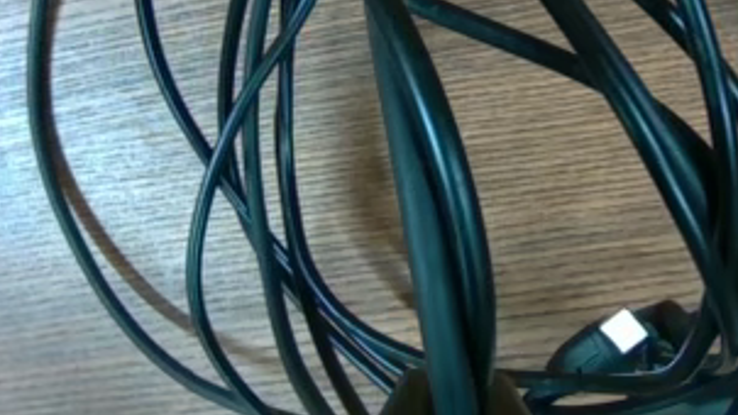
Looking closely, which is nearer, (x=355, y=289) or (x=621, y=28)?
(x=621, y=28)

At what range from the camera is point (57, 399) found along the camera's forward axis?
0.24 m

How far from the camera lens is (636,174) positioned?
19.5 centimetres

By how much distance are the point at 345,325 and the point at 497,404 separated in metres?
0.13

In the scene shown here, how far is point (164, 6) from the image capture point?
0.742 ft

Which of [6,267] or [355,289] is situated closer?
[355,289]

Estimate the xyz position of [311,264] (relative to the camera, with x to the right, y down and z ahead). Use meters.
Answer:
(-0.014, 0.014, 0.209)

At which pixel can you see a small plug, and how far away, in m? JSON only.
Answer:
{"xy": [629, 340], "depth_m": 0.191}

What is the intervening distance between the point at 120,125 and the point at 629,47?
14.2 cm

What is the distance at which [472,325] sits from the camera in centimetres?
8.3

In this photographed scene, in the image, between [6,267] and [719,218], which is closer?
[719,218]

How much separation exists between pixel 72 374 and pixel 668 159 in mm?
192

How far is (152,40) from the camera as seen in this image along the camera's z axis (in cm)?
22.4

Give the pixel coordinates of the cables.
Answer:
(419, 98)

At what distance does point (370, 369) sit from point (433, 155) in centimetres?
13.6

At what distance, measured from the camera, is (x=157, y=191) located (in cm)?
22.9

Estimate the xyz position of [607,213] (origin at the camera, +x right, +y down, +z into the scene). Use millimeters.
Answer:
(61, 2, 198)

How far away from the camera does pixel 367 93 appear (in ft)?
0.70

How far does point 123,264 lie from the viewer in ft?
0.77
